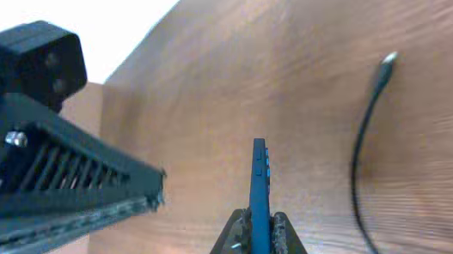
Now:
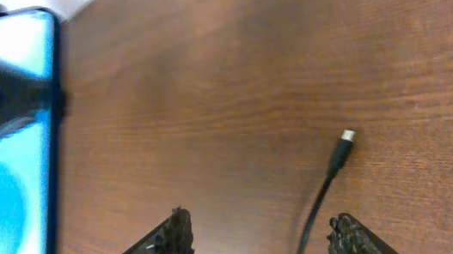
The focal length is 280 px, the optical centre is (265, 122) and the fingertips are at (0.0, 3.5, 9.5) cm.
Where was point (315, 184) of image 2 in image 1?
[362, 110]
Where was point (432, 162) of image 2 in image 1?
out of view
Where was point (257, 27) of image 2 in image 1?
out of view
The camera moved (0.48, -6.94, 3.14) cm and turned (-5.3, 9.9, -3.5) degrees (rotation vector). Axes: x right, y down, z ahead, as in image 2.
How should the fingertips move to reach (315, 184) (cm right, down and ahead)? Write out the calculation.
In image 1: (362, 110)
Lens distortion: small
Without the rotation = (362, 110) rotated by (5.3, -9.9, 3.5) degrees = (312, 89)
Disparity in y = 89 - 184 = -95 px
Pixels from centre = 89 - 122 = -33 px
Depth = (focal length * move down - pixels from centre * move ahead) / disparity = (280 * (-6.94) - (-33) * 3.14) / (-95) = (-1943.2 - (-103.62)) / (-95) = -1839.58 / (-95) = 19.4 cm
Right of the camera = (x - centre x) * depth / focal length = (315 - 265) * 19.4 / 280 = 3.5 cm
Down from the camera = (y - centre y) * depth / focal length = (184 - 122) * 19.4 / 280 = 4.3 cm
From the fingertips = (right, down, depth) - fingertips = (3.5, 4.3, 19.4) - (0.0, 3.5, 9.5) = (3.5, 0.8, 9.9) cm
Between the fingers? no
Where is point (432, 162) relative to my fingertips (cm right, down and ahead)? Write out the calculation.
In image 1: out of view, so can't triangulate
Depth: about 15.1 cm
Right of the camera = (x - centre x) * depth / focal length = (432 - 265) * 15.1 / 280 = 9.0 cm
Down from the camera = (y - centre y) * depth / focal length = (162 - 122) * 15.1 / 280 = 2.2 cm
From the fingertips = (right, down, depth) - fingertips = (9.0, 2.2, 15.1) - (0.0, 3.5, 9.5) = (9.0, -1.3, 5.6) cm
Between the fingers? no
